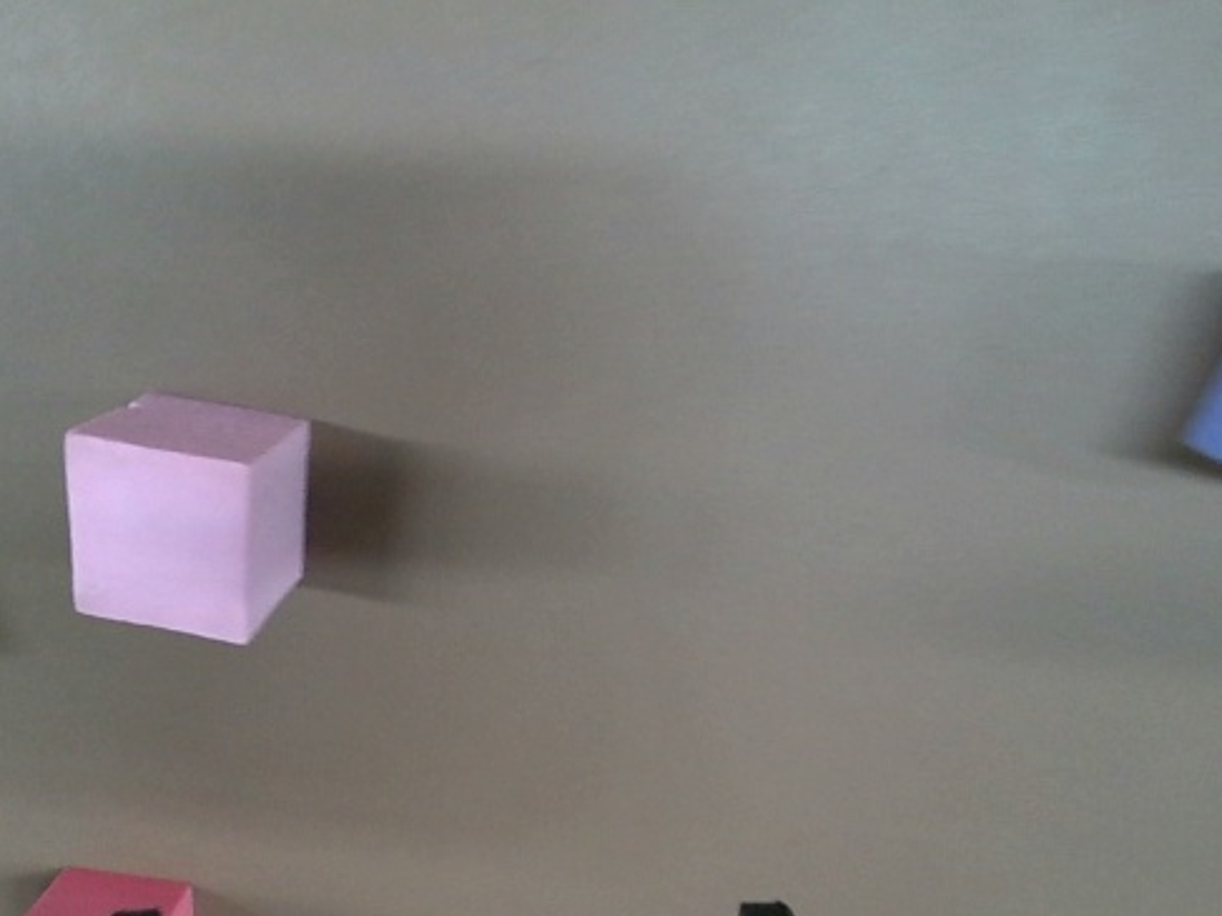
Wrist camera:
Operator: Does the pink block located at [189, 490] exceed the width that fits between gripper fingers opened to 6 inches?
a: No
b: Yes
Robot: a
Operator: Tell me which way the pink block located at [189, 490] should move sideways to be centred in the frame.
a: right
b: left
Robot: a
